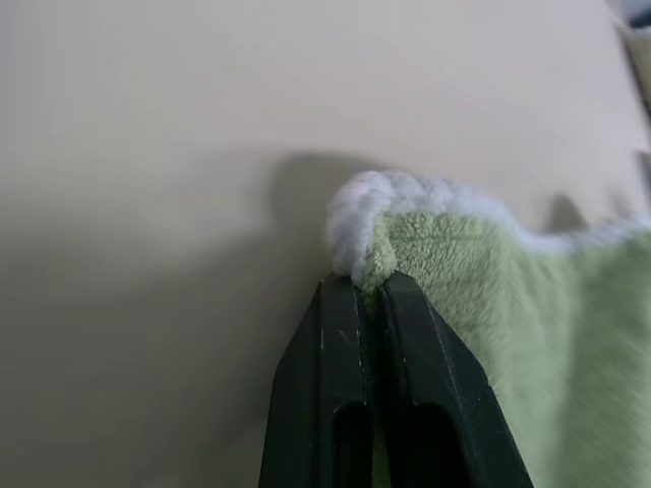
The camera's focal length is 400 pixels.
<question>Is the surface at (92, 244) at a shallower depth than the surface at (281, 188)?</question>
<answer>Yep</answer>
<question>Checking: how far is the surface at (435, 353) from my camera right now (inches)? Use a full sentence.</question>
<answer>In camera coordinates, the surface at (435, 353) has a depth of 2.6 inches.</answer>
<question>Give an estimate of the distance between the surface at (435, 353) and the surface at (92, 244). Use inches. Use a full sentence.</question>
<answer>distance from the surface at (435, 353) to the surface at (92, 244) is roughly 2.5 inches</answer>
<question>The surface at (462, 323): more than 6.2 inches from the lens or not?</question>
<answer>Nope</answer>
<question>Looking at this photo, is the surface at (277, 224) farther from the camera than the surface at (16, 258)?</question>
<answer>Yep</answer>
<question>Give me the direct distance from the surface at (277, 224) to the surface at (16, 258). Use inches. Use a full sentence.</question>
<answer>In the real scene, the surface at (277, 224) and the surface at (16, 258) are separated by 2.0 inches, point to point.</answer>
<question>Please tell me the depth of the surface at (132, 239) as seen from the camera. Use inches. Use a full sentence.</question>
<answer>The distance from the camera to the surface at (132, 239) is 3.0 inches.</answer>
